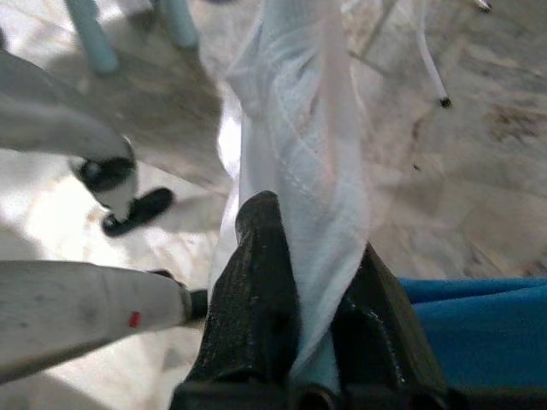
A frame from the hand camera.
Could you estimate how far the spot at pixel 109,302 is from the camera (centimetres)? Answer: 36.2cm
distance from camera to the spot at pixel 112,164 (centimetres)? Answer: 56.7cm
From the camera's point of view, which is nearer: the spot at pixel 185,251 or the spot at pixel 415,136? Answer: the spot at pixel 185,251
